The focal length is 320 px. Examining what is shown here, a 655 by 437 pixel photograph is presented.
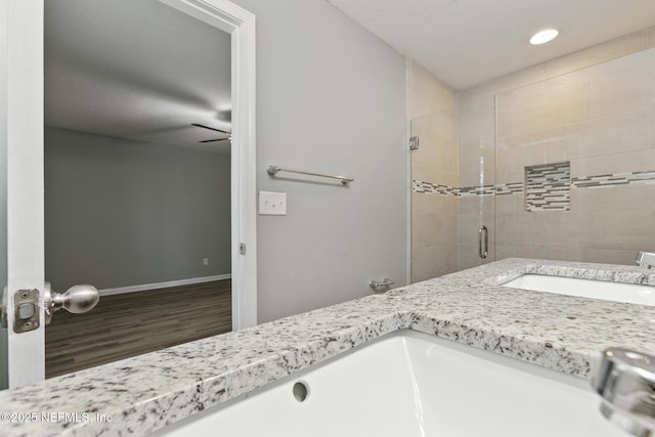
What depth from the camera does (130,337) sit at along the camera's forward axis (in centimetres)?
293

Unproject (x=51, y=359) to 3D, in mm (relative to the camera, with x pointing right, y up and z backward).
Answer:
(-2103, -1077, -2465)

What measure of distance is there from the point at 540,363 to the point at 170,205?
228 inches

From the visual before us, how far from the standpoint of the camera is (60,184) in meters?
4.35

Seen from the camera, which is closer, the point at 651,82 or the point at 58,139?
the point at 651,82

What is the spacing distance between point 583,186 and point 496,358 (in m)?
2.34

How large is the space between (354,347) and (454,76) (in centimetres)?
302

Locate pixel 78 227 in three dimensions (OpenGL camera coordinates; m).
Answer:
(-3.45, -0.13, -4.48)

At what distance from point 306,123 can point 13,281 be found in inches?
55.7

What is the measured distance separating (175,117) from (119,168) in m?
1.65

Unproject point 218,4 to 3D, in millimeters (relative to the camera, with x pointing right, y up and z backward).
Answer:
(-489, 960, -1451)

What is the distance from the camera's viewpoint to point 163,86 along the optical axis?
302 centimetres

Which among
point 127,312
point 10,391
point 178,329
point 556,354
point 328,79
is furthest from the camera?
point 127,312

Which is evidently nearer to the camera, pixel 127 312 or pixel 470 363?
pixel 470 363

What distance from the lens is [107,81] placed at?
291 cm

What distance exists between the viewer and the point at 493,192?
2.66 metres

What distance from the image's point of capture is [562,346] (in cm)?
47

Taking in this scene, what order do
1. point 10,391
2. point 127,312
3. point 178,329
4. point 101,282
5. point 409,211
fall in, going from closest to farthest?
point 10,391 → point 409,211 → point 178,329 → point 127,312 → point 101,282

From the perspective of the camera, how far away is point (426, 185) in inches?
107

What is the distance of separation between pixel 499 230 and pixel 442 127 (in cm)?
100

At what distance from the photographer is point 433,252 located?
2762 millimetres

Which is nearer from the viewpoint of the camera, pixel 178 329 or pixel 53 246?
pixel 178 329

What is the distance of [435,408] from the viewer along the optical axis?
0.56m
